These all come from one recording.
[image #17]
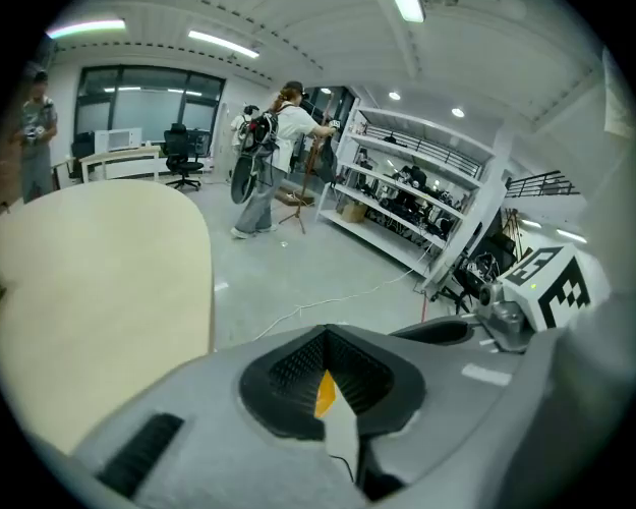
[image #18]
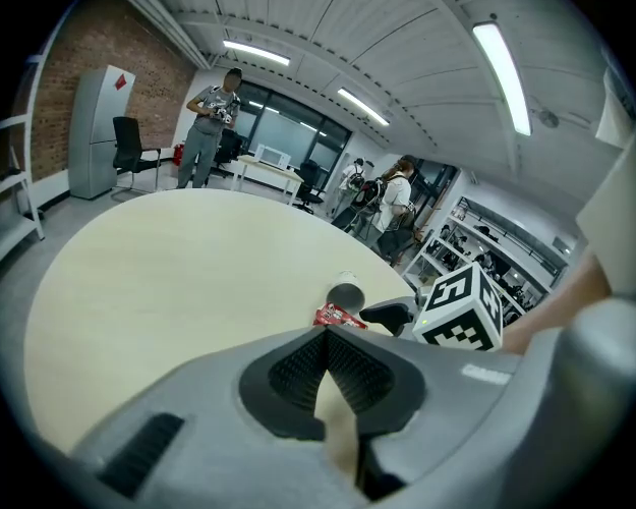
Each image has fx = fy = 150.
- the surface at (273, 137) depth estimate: 3.59 m
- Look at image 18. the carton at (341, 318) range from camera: 0.26 m
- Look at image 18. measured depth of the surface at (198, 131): 1.20 m
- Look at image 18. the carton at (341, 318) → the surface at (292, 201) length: 2.31 m
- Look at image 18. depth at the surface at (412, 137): 2.76 m
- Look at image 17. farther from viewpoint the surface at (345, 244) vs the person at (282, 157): The surface at (345, 244)
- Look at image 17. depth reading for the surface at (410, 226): 1.73 m
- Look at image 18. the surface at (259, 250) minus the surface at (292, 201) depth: -1.96 m
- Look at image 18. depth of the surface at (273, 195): 3.58 m
